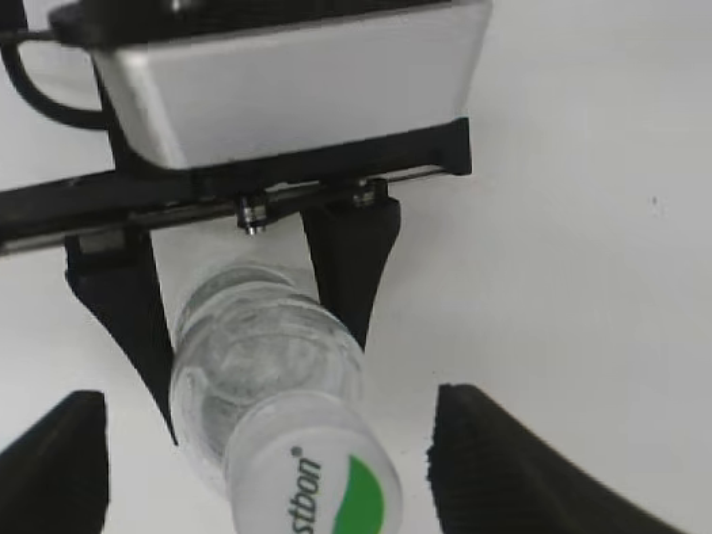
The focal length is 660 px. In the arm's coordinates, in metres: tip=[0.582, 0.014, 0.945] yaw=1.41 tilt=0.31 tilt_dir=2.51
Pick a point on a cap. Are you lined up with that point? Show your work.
Cap: pixel (322, 506)
Spot straight below the gripper: (274, 439)
Error right in the image ≈ 0.008 m
Error up in the image ≈ -0.012 m
Image right, in the arm's axes = (cos(yaw), sin(yaw)) = (cos(1.41), sin(1.41)) = (0.160, 0.987)
Image up, in the arm's axes = (-sin(yaw), cos(yaw)) = (-0.987, 0.160)
Move = error right × image right + error up × image up = 0.008 × (0.160, 0.987) + (-0.012) × (-0.987, 0.160) = (0.013, 0.006) m
Target = tip + move = (0.582, 0.014) + (0.013, 0.006) = (0.595, 0.020) m
Length of the move = √(0.013² + 0.006²) = 0.014 m
Lined up (within 0.02 m)? 0.014 < 0.02, so yes
